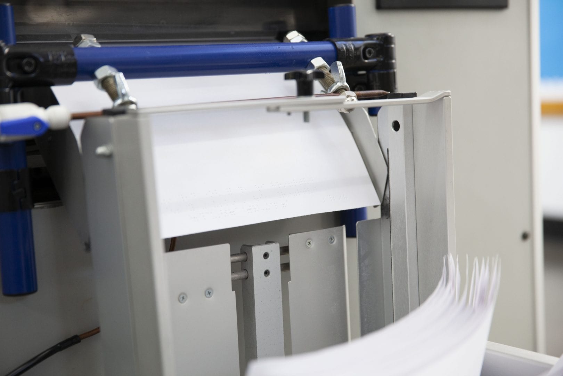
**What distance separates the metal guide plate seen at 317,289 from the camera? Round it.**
I'd say 77 centimetres.

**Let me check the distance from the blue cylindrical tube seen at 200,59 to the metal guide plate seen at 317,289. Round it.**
I get 24 centimetres.

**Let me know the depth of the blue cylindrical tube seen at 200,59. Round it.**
The blue cylindrical tube seen at 200,59 sits about 76 centimetres away.

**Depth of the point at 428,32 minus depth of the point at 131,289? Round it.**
It's 41 centimetres farther away.

